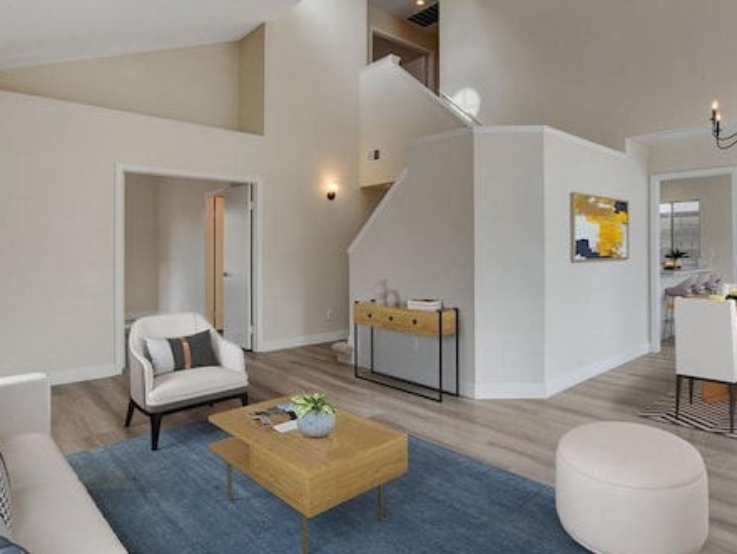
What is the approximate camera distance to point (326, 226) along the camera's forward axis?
23.2ft

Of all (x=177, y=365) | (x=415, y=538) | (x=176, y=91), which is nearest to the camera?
(x=415, y=538)

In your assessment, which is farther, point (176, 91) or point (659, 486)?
point (176, 91)

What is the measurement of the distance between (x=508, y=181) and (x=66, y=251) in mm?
4249

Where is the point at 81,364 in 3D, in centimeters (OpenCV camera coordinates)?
(-277, 83, 526)

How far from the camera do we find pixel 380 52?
10.3m

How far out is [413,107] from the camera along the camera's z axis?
6.78 meters

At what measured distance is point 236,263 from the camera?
673cm

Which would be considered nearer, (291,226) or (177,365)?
(177,365)

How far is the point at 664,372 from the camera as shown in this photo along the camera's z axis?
490cm

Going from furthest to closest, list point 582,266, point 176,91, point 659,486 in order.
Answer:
point 176,91 → point 582,266 → point 659,486

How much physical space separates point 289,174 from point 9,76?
2.93m

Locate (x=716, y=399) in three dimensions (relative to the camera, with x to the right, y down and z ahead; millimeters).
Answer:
(2910, 1019, 3993)

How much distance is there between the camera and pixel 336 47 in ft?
23.4

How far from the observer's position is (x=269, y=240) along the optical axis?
6.49 m

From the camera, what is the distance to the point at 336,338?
7197mm

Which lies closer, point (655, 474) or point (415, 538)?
point (655, 474)

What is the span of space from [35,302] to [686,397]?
233 inches

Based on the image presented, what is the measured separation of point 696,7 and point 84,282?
673 centimetres

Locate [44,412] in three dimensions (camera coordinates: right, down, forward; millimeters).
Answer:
(-1673, 696, 2853)

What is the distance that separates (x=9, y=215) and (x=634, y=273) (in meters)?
6.27

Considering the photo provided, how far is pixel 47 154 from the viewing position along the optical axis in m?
5.00

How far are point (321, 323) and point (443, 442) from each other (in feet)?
12.6
